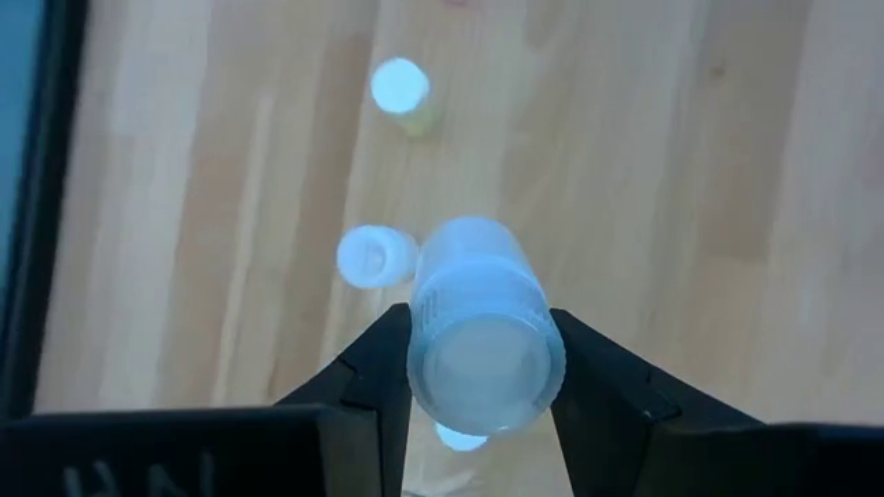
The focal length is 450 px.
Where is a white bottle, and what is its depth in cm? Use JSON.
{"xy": [486, 349], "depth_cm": 8.6}
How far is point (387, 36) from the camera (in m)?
0.281
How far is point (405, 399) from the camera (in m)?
0.068
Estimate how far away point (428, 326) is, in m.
0.087
